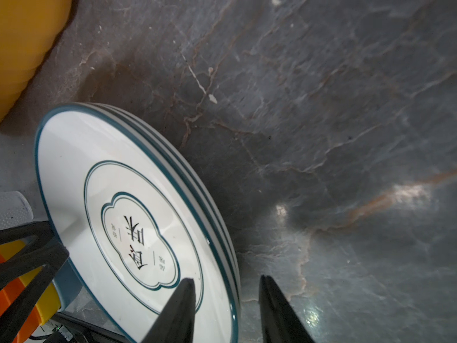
How far does the plate at [139, 237] sit to either side of the jaws? Reply in plain English.
For the fingers to line up with the plate at [139, 237], the hand should shift 0.065 m to the left.
Going 0.05 m along the direction the fingers point: short of the yellow plastic bin at [5, 33] still? Answer yes or no.
yes
Please give the horizontal and the vertical move that line up the jaws with the yellow plastic bin at [5, 33]. Reply in plain English.
Aiming the tool tip at the yellow plastic bin at [5, 33] without moving forward requires 0.123 m to the left and 0.104 m up.
Along the gripper's pointing direction, would the plate at [139, 237] lie beyond a 0.09 m advance? Answer yes or no.
no
